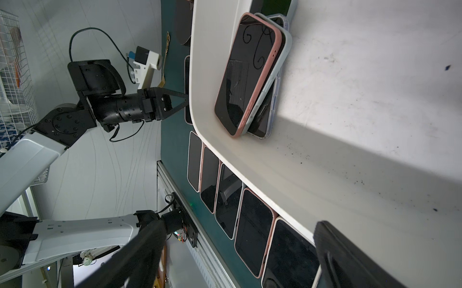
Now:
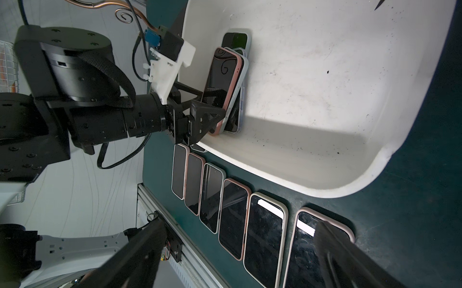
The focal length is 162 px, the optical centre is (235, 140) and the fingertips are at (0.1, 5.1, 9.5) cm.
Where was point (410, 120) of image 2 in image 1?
out of view
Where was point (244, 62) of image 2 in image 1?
[286, 40]
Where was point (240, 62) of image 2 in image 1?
[279, 40]
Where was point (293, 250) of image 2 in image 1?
out of view
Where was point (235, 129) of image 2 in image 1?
[263, 134]
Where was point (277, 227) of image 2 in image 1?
[308, 268]
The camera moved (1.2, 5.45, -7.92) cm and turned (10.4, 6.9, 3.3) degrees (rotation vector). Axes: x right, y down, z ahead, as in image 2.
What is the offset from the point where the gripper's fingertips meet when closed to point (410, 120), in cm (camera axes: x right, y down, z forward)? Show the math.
Same point in image 1: out of view, so can't triangulate
Depth by eye: about 12.6 cm
Right of the camera: about 13.6 cm
Down from the camera: about -1.4 cm
From the fingertips = (right, down, depth) - fingertips = (13.6, -1.4, 12.6) - (0.1, 5.1, 9.5) = (13.5, -6.5, 3.1) cm
Between the fingers? no
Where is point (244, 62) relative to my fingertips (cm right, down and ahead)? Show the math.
Same point in image 1: (286, 40)
Lens distortion: small, but non-square pixels can throw off triangulation
Depth by eye: about 28.0 cm
Right of the camera: about 1.6 cm
Down from the camera: about -12.6 cm
From the fingertips = (right, down, depth) - fingertips = (1.6, -12.6, 28.0) - (0.1, 5.1, 9.5) = (1.5, -17.7, 18.5) cm
Between the fingers? no
